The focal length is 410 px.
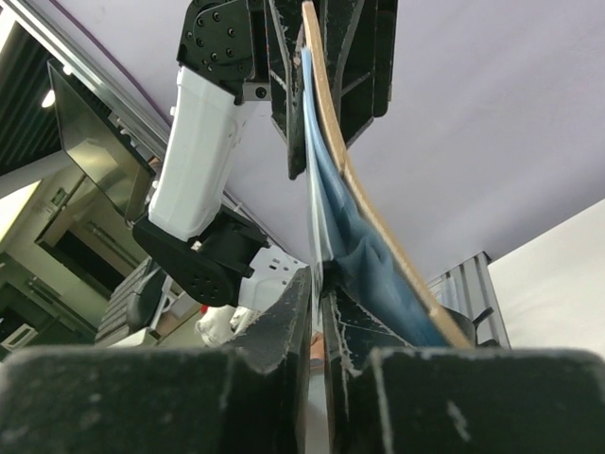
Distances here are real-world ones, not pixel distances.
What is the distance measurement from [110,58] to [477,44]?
1.933 ft

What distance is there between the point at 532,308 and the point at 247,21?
49.9cm

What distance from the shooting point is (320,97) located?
11.7cm

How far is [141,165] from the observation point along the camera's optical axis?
1.961 ft

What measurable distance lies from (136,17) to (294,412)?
751 mm

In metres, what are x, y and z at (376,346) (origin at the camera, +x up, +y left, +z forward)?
(-0.023, -0.014, 0.078)

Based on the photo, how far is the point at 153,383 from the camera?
3.3 cm

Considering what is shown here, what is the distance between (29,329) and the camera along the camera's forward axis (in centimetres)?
449.6

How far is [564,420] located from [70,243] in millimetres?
5236

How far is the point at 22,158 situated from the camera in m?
4.110

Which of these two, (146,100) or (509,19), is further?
(146,100)

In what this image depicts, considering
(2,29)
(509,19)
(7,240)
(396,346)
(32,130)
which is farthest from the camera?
(7,240)

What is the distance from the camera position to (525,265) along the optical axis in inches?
23.79

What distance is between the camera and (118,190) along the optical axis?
0.752 meters

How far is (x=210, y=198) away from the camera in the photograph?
400 millimetres

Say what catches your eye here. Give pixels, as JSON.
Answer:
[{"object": "thin pale credit card", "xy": [311, 180]}]

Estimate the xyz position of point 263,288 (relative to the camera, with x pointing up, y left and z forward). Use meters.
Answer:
(-0.064, 0.040, 0.429)

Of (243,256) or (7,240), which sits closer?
(243,256)
